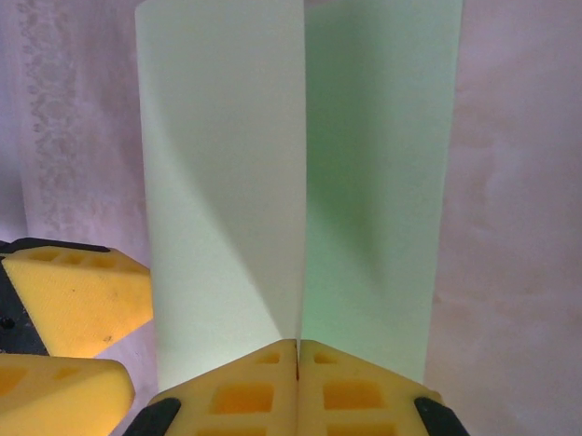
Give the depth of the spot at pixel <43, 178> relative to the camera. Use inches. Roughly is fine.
16 inches.
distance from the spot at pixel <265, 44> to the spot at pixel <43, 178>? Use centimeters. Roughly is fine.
42 centimeters.
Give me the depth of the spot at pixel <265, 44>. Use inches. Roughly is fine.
4 inches.
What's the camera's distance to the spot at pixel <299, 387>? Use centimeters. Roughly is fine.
7 centimeters.
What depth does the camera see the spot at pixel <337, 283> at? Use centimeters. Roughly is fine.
10 centimeters.
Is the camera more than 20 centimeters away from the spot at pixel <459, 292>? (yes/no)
No.
